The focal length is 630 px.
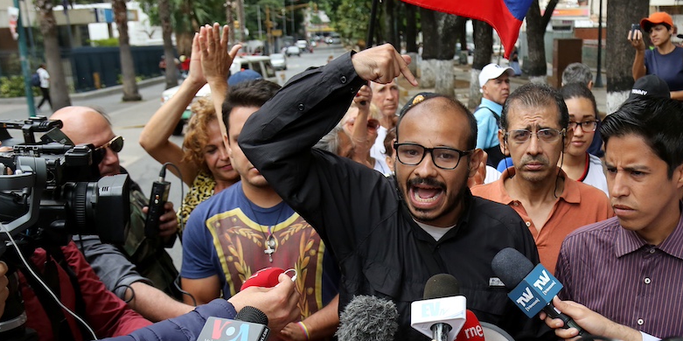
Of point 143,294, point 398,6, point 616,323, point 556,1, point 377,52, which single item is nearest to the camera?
point 616,323

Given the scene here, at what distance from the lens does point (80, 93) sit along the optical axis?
31157 mm

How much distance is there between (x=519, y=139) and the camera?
2.96m

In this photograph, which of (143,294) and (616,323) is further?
(143,294)

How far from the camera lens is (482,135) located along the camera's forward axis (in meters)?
5.13

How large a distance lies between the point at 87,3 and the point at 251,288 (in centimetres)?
5603

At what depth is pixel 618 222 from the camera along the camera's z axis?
2.16 m

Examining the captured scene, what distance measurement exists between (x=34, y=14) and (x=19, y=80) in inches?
735

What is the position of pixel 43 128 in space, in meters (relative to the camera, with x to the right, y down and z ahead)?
(-1.08, -0.15, 2.46)

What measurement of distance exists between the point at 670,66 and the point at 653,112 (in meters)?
4.79

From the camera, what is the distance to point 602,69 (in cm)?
2743

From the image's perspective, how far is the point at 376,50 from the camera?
219 centimetres

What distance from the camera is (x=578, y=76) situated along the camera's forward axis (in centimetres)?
617

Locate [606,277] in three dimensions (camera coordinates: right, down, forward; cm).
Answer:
(91, 37, 210)

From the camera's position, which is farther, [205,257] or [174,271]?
[174,271]

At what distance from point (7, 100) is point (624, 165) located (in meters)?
28.6

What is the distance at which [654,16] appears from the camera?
639 centimetres

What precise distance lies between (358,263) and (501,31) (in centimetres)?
207

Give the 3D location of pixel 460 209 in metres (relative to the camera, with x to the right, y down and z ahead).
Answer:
(0.43, 0.14, 2.28)

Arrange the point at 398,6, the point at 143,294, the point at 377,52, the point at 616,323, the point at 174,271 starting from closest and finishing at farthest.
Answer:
1. the point at 616,323
2. the point at 377,52
3. the point at 143,294
4. the point at 174,271
5. the point at 398,6

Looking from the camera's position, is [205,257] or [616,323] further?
[205,257]

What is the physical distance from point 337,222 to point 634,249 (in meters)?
1.03

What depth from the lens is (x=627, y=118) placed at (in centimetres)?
212
